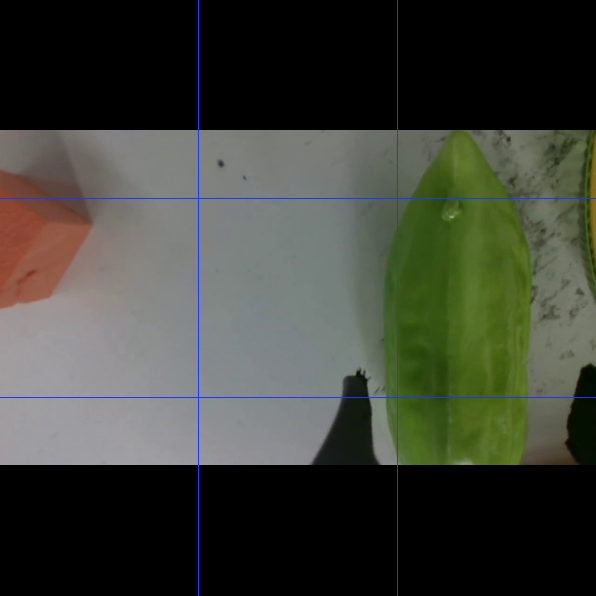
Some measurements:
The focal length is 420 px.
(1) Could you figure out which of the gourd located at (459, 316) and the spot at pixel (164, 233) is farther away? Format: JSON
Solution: {"result": "spot at pixel (164, 233)"}
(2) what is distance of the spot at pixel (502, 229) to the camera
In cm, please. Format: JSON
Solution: {"result_cm": 14}
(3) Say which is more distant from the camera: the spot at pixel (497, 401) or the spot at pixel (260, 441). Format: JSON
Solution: {"result": "spot at pixel (260, 441)"}
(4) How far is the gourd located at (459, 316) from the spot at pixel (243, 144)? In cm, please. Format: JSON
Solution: {"result_cm": 11}
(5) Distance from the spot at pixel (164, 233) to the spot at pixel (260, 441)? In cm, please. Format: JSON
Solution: {"result_cm": 10}
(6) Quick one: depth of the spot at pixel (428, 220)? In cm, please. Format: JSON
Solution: {"result_cm": 14}
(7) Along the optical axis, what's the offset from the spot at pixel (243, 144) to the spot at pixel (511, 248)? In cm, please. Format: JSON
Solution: {"result_cm": -3}
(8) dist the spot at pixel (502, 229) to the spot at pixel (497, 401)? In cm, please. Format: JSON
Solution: {"result_cm": 6}
